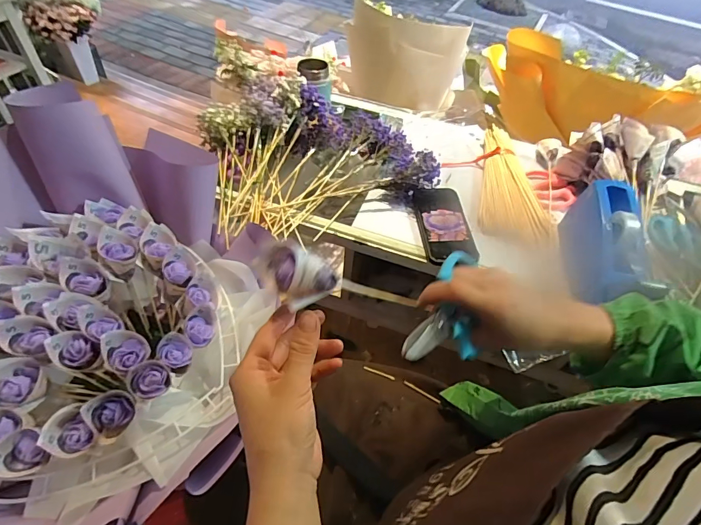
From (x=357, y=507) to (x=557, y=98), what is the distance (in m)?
0.92

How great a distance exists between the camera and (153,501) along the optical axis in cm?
38.4

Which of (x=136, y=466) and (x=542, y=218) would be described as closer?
(x=136, y=466)

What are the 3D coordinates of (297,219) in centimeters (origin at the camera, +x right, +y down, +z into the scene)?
(-8.2, -6.6, 61.8)

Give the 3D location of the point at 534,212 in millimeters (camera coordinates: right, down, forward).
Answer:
(305, -84, 651)

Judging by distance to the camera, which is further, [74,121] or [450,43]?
[450,43]

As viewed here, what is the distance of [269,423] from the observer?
10.19 inches

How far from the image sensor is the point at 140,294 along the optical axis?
562mm

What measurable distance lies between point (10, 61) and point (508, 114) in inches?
56.19

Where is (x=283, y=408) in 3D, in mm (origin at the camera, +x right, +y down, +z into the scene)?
(-44, 96, 263)

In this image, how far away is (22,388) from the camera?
38.5 centimetres

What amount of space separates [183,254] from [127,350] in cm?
13.2

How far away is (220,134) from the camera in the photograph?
2.226 ft

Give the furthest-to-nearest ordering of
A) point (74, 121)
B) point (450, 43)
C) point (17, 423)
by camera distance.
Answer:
point (450, 43)
point (74, 121)
point (17, 423)

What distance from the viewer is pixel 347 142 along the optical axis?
686 millimetres

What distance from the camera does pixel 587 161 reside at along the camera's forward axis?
2.138 feet

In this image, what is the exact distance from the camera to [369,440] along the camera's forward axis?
52.5 cm

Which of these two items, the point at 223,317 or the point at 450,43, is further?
the point at 450,43

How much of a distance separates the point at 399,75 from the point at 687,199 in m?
0.84

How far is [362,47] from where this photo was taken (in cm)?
119.5

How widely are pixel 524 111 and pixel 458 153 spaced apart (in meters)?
0.28

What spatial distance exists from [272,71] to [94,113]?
927mm

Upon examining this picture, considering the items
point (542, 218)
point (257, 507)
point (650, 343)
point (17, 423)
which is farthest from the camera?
point (542, 218)
